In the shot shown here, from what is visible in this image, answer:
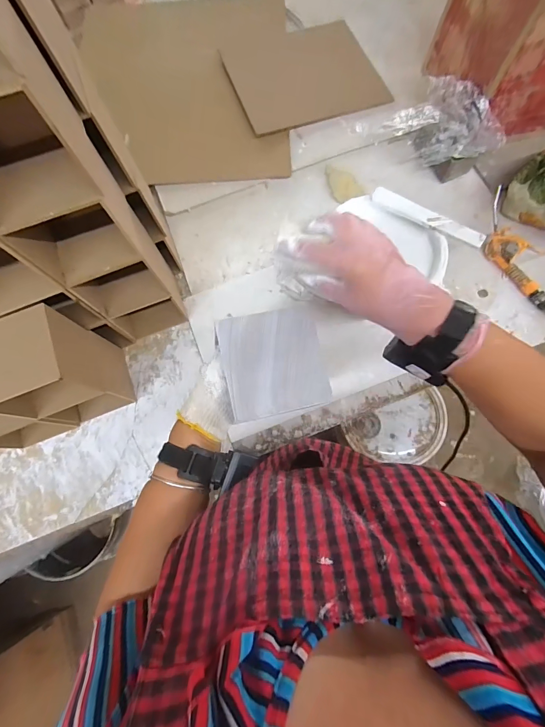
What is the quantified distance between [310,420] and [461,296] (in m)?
0.38

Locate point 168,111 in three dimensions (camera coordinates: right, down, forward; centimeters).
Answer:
(-25.1, -60.8, 82.1)

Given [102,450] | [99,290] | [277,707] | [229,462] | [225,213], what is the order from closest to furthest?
1. [277,707]
2. [229,462]
3. [99,290]
4. [102,450]
5. [225,213]

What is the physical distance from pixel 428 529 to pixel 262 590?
116 mm

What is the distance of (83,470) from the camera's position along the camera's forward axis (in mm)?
601

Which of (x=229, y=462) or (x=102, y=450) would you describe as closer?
(x=229, y=462)

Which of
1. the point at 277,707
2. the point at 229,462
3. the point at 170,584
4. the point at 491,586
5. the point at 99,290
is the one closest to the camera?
the point at 277,707

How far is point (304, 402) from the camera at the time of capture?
0.36 m

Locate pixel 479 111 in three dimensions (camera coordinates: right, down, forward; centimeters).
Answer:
(39.0, -47.3, 64.0)

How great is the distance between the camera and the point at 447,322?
306 mm

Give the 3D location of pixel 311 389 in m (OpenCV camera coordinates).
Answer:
(0.042, 0.027, 0.364)

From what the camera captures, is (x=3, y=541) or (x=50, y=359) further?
(x=3, y=541)

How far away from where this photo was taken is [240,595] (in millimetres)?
209

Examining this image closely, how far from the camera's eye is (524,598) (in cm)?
18.0

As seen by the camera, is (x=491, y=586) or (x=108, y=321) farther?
(x=108, y=321)

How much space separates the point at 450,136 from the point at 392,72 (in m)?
0.30

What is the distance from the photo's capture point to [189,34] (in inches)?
32.81

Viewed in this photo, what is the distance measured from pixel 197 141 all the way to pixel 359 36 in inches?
19.59

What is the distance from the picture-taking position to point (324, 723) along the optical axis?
0.514ft

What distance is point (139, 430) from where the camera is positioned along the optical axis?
0.62 meters

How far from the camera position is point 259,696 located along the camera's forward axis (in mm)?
168

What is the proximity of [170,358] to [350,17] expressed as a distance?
98.8cm

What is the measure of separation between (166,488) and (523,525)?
31.8cm
